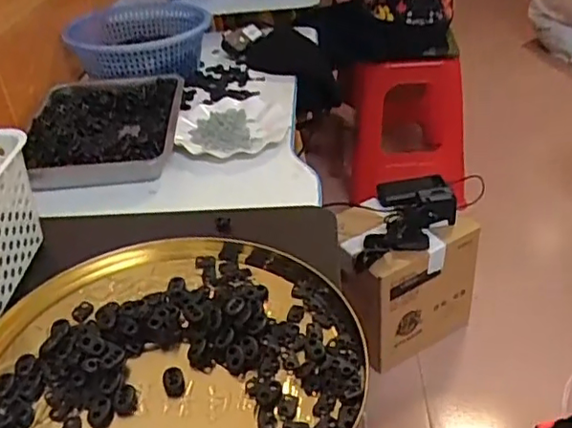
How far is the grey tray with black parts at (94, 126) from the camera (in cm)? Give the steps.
Edges: (26, 139), (176, 127)
Real span ≈ 24.1 cm
Span in the image = sqrt((176 - 26)^2 + (139 - 127)^2) = 150 px
Focal length ≈ 610 px
Distance from the camera = focal length * real span / span in the image = 610 * 24.1 / 150 = 98.0 cm
